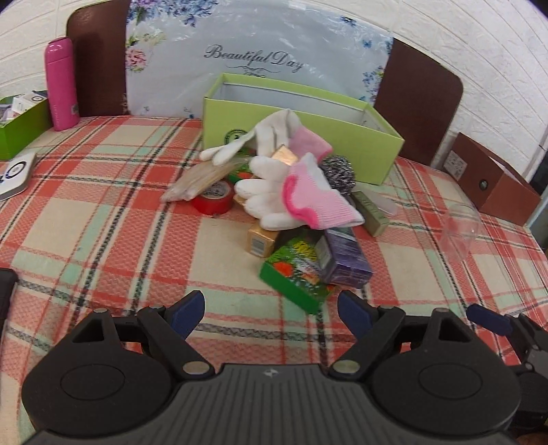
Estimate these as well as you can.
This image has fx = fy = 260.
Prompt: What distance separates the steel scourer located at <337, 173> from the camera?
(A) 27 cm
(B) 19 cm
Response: (A) 27 cm

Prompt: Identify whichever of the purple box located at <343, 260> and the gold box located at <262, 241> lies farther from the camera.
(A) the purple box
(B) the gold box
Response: (B) the gold box

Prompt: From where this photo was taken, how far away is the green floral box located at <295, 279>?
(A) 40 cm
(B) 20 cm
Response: (B) 20 cm

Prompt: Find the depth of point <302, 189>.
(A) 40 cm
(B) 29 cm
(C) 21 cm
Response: (C) 21 cm

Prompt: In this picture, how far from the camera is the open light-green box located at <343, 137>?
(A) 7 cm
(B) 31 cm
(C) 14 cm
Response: (B) 31 cm

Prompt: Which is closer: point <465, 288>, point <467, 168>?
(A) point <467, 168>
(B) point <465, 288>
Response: (B) point <465, 288>

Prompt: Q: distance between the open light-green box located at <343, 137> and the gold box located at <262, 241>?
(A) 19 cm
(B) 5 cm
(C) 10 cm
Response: (A) 19 cm

